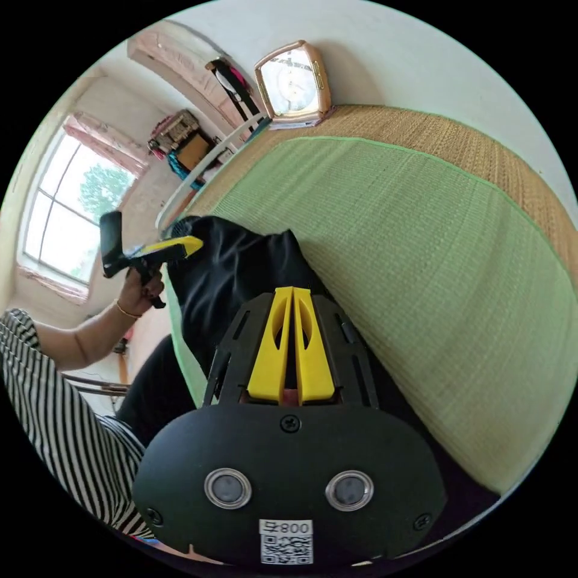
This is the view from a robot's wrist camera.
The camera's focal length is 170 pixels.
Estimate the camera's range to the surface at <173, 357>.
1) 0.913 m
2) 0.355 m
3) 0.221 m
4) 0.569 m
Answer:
2
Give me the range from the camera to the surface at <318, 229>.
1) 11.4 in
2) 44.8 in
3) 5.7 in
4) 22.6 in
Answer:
1
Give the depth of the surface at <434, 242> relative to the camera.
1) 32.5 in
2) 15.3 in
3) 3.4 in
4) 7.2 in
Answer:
4
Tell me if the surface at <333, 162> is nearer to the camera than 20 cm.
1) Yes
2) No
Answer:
2
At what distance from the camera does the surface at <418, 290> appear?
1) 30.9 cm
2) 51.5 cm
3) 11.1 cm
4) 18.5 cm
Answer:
4
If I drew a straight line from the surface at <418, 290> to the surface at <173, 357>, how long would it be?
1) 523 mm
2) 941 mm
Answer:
1
